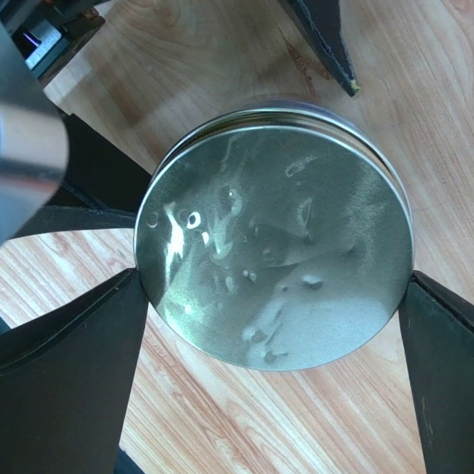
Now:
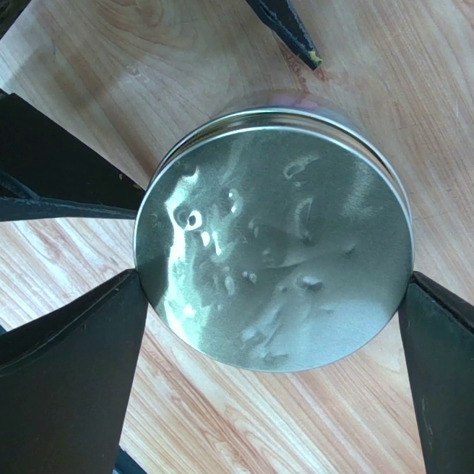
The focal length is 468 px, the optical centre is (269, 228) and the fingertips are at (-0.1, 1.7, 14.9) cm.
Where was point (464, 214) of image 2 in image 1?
[457, 205]
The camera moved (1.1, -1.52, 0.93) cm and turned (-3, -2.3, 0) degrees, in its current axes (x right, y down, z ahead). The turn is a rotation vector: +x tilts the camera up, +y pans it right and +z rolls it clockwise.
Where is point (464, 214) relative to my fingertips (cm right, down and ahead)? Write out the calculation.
In image 1: (457, 205)
Lens distortion: small
With the camera's turn undone = (457, 205) rotated by (3, 2.3, 0) degrees = (480, 180)
Disparity in y = 180 - 214 = -34 px
Pixels from centre = 180 - 228 = -48 px
Depth = (focal length * move down - pixels from centre * move ahead) / disparity = (468 * (-1.52) - (-48) * 0.93) / (-34) = (-711.36 - (-44.64)) / (-34) = -666.72 / (-34) = 19.6 cm
Right of the camera = (x - centre x) * depth / focal length = (464 - 269) * 19.6 / 468 = 8.2 cm
Down from the camera = (y - centre y) * depth / focal length = (214 - 228) * 19.6 / 468 = -0.6 cm
From the fingertips = (right, down, depth) - fingertips = (8.2, -0.6, 19.6) - (-0.1, 1.7, 14.9) = (8.3, -2.3, 4.7) cm
If I closed now, would that point be between the fingertips? no
